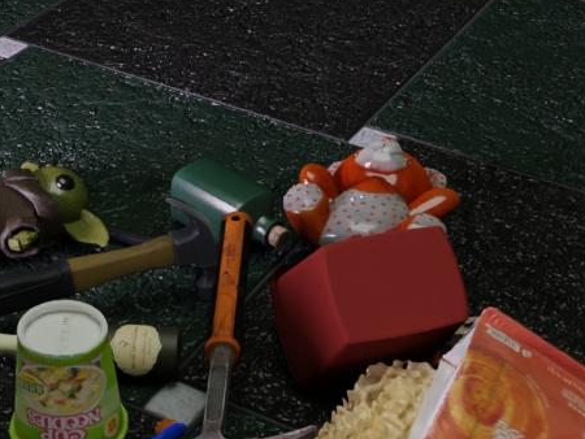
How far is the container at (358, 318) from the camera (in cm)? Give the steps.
Opposite edges: (277, 333), (461, 274)
True span parallel to the image plane ≈ 17.1 cm
Span in pixels = √((461 - 277)² + (333 - 274)²) = 193 px
Focal length ≈ 1190 px
Depth = focal length · true span / span in pixels = 1190 · 17.1 / 193 = 105.4 cm
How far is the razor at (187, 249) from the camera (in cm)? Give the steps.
Opposite edges: (110, 229), (217, 269)
True span parallel to the image plane ≈ 11.3 cm
Span in pixels = √((217 - 110)² + (269 - 229)²) = 114 px
Depth = focal length · true span / span in pixels = 1190 · 11.3 / 114 = 118.0 cm
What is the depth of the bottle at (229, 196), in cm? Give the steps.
Opposite edges: (171, 178), (289, 234)
True span parallel to the image plane ≈ 13.1 cm
Span in pixels = √((289 - 171)² + (234 - 178)²) = 131 px
Depth = focal length · true span / span in pixels = 1190 · 13.1 / 131 = 119.0 cm
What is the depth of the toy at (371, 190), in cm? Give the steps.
Opposite edges: (283, 205), (445, 178)
True span parallel to the image plane ≈ 16.5 cm
Span in pixels = √((445 - 283)² + (205 - 178)²) = 164 px
Depth = focal length · true span / span in pixels = 1190 · 16.5 / 164 = 119.7 cm
